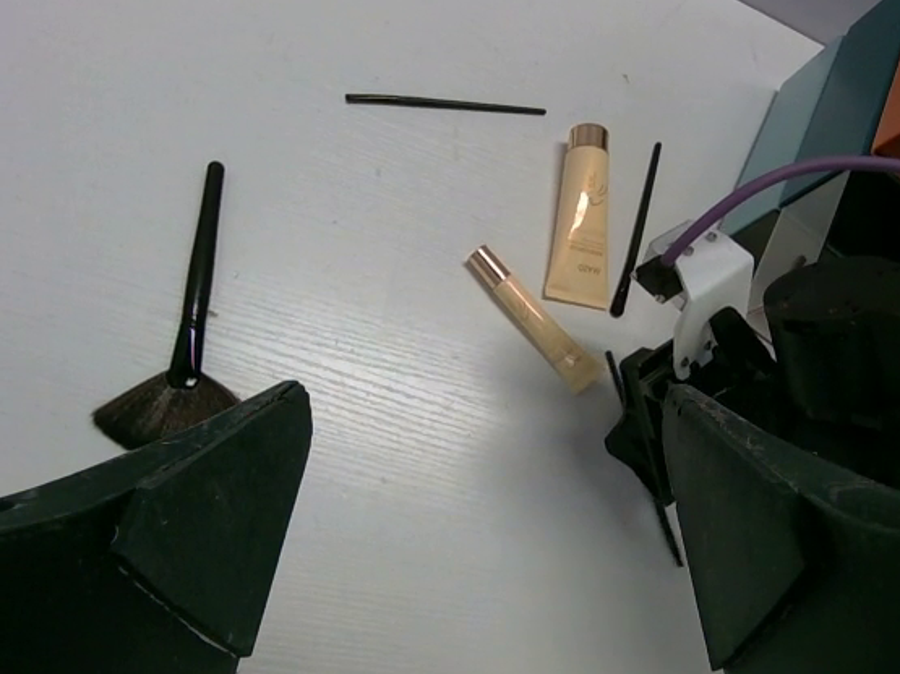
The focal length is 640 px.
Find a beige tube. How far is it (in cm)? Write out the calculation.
Pixel: (578, 368)
Opposite edges: (469, 256), (592, 383)
Span in the image = sqrt((592 - 469)^2 + (383 - 256)^2) = 177 px
Actual span ≈ 12.7 cm
Depth = focal length * actual span / span in the image = 640 * 12.7 / 177 = 45.9 cm
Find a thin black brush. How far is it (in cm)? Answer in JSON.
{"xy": [182, 397], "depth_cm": 36.5}
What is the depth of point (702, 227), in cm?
33.0
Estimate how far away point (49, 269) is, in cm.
36.8
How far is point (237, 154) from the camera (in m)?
0.428
